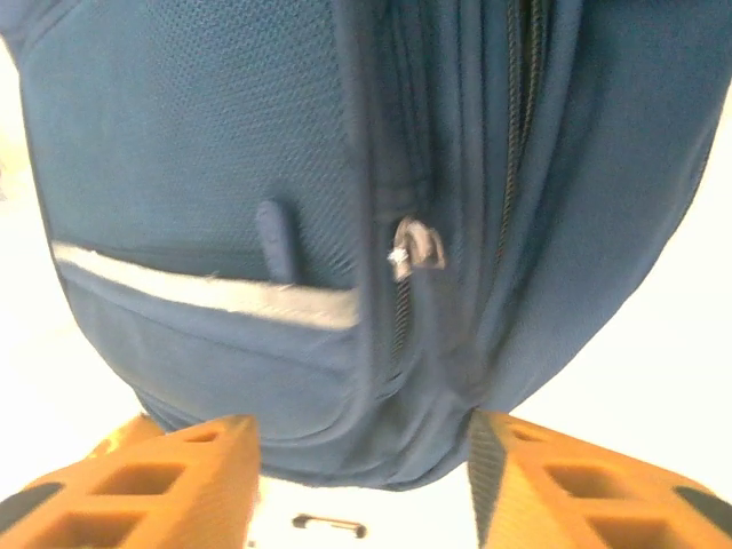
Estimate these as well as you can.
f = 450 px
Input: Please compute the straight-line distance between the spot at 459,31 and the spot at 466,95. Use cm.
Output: The straight-line distance between the spot at 459,31 and the spot at 466,95 is 1.1 centimeters.
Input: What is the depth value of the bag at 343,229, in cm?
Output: In this image, the depth of the bag at 343,229 is roughly 9.3 centimeters.
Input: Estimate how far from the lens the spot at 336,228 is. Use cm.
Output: In camera coordinates, the spot at 336,228 has a depth of 9.4 centimeters.
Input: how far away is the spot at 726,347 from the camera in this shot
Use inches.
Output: The camera is separated from the spot at 726,347 by 6.3 inches.
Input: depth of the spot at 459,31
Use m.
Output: From the viewpoint of this photo, the spot at 459,31 is 0.081 meters away.
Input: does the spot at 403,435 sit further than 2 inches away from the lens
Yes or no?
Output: yes
